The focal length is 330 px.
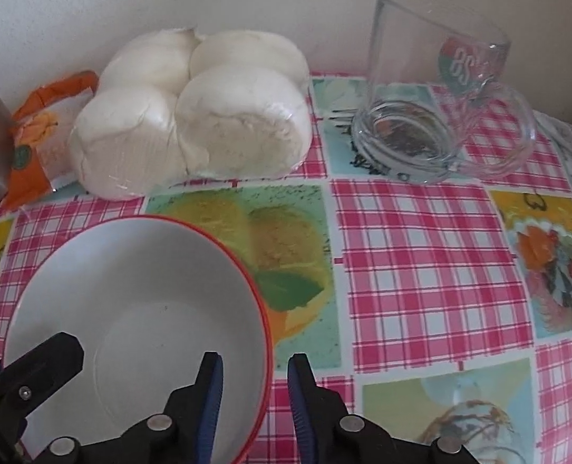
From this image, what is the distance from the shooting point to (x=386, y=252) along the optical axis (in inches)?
7.18

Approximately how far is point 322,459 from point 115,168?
7.09 inches

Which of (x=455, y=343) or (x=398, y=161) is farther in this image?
(x=398, y=161)

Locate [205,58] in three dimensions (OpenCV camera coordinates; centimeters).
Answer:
(-4.7, -11.2, 18.0)

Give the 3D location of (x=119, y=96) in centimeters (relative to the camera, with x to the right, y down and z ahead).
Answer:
(-8.9, -7.9, 15.3)

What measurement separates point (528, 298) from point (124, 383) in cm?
24.9

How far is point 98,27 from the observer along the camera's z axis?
24.0 cm

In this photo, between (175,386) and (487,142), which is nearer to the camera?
(175,386)

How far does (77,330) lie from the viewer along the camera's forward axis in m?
0.126

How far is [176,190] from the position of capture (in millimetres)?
207

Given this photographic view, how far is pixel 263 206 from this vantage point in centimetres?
19.8

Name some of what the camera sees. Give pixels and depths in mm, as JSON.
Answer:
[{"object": "desk", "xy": [420, 243], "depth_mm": 186}]

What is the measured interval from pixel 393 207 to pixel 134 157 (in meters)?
0.160

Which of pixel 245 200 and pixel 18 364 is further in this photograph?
pixel 245 200

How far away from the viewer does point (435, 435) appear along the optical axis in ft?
0.425

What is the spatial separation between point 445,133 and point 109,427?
25.6 cm

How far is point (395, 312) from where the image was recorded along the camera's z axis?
163 mm

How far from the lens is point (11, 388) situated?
70 millimetres
